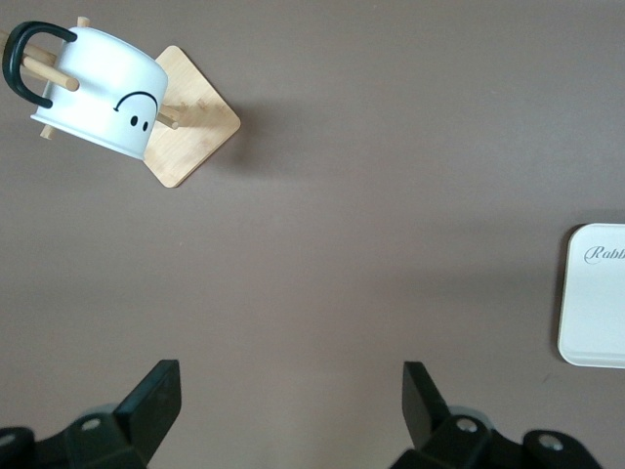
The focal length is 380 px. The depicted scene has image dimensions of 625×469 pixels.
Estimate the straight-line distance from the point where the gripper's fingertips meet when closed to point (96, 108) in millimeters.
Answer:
280

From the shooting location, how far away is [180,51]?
0.571m

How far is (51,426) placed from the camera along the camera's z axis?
0.683 metres

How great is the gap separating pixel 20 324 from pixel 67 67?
22.05 inches

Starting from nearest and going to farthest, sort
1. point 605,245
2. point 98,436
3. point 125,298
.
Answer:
point 98,436, point 605,245, point 125,298

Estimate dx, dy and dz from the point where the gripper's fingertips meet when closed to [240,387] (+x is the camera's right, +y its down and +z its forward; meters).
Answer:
(-0.117, 0.191, 0.479)

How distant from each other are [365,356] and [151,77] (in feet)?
1.619

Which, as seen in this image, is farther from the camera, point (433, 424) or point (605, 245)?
point (605, 245)

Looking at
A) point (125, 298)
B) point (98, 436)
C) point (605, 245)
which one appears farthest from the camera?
point (125, 298)

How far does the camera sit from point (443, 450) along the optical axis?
0.095 metres

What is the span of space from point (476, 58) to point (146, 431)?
0.604 m

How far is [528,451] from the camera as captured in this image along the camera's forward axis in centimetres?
9.5

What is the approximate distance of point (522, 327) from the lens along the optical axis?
589 mm

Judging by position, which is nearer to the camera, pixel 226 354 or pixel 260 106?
pixel 260 106

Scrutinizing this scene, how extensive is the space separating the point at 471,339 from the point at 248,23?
596 mm

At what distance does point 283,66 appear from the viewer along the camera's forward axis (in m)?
0.569

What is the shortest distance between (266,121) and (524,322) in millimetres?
510

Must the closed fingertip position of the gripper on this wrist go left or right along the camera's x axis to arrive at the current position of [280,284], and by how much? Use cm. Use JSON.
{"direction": "left", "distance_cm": 4.6}

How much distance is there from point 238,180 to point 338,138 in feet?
0.553

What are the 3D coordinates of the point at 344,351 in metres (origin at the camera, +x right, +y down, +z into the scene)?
(0.047, 0.184, 0.619)

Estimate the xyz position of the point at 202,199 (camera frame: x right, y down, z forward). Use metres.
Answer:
(-0.181, -0.062, 0.606)

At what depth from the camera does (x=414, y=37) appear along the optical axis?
1.795ft

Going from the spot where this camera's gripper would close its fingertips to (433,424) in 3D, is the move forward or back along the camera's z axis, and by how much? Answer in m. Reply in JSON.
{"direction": "back", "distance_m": 0.051}

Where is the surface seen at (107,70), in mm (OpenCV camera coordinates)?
(-171, -138, 309)

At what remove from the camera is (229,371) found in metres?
0.641

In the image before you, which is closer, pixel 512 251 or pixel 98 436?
pixel 98 436

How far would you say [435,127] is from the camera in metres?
0.561
